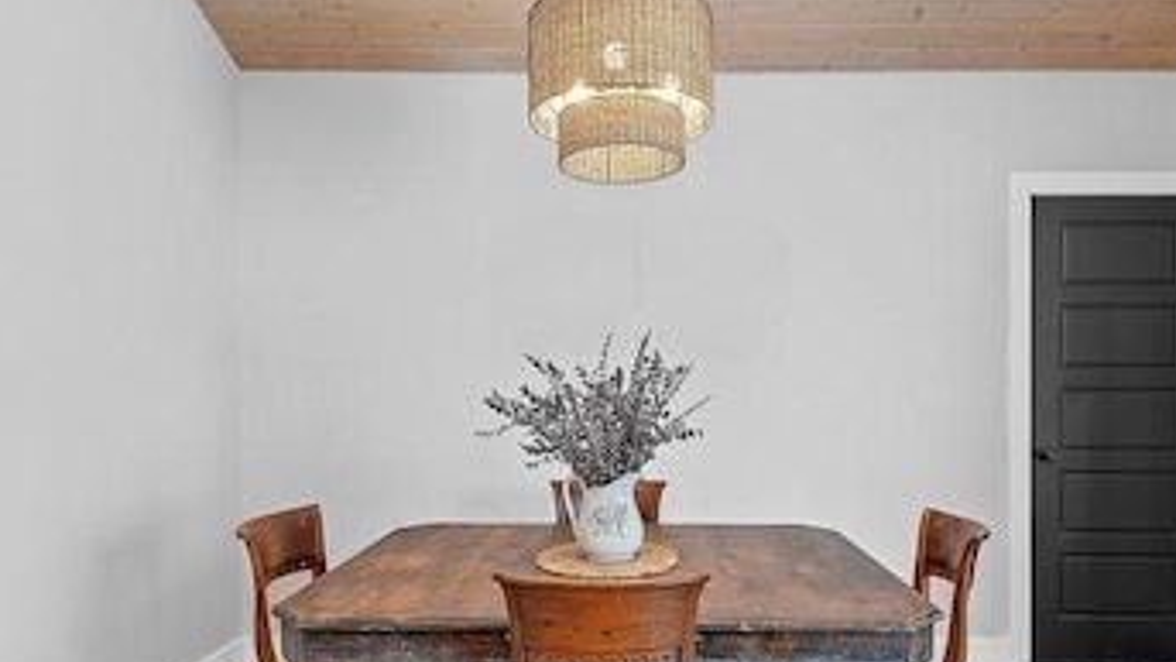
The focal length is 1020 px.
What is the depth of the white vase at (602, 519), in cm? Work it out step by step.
Edges: (613, 480), (612, 565)
Physical span: about 20.4 cm
Span in pixels = sqrt((613 - 612)^2 + (565 - 480)^2) = 85 px
Distance = focal length * physical span / span in pixels = 1020 * 20.4 / 85 = 244.8 cm
